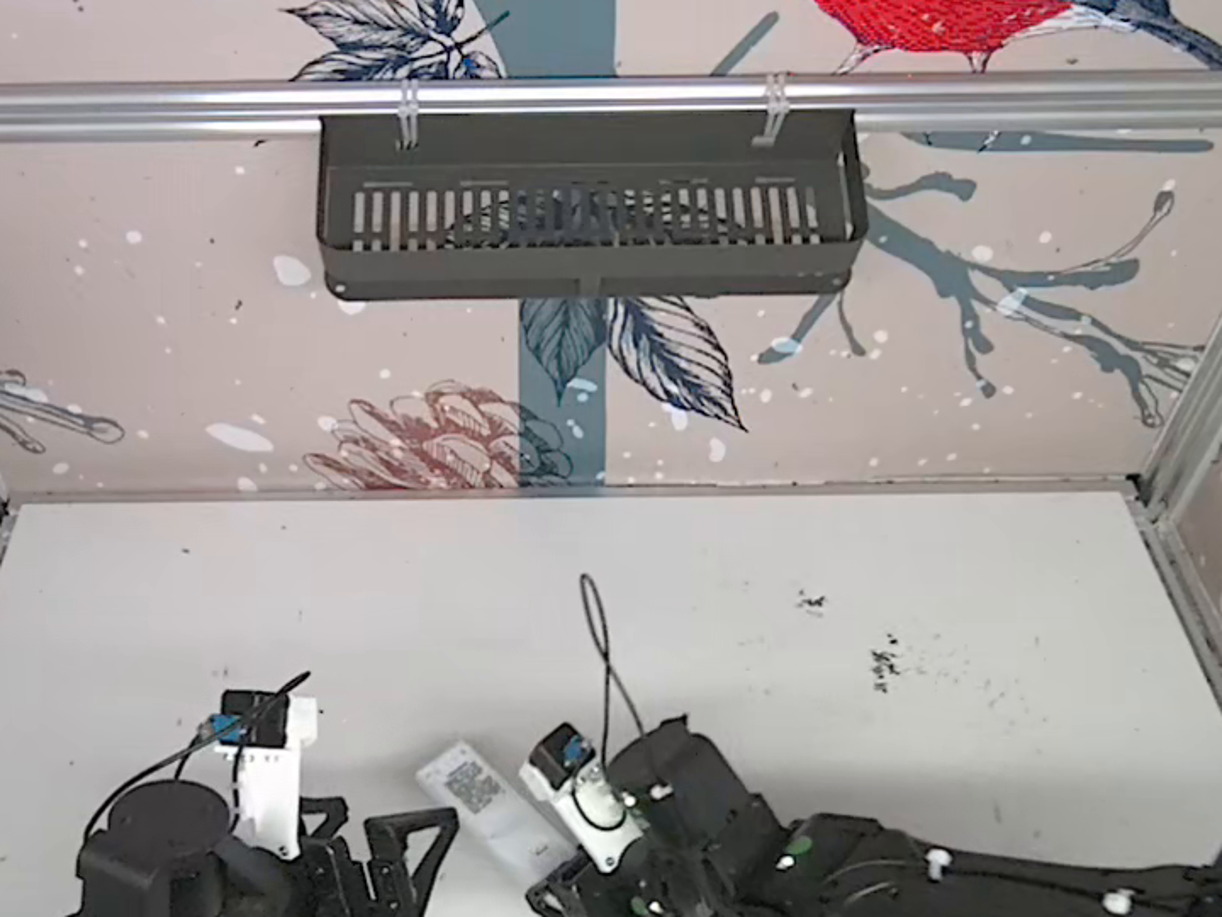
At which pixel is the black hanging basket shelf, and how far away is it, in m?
(411, 208), 0.977 m
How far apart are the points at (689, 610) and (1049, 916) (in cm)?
63.0
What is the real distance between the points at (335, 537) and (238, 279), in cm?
27.3
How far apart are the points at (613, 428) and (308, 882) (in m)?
0.689
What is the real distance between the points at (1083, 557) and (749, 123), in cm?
55.1
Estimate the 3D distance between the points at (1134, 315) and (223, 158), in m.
0.828
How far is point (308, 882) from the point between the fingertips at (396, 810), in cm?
10.2
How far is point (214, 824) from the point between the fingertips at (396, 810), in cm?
19.4
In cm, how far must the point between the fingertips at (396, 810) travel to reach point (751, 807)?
21.9
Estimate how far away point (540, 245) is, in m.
1.095
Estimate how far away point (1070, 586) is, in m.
1.172
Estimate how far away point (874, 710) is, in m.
1.069
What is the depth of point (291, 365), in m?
1.197
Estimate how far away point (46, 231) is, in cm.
107.5
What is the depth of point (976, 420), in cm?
124.0
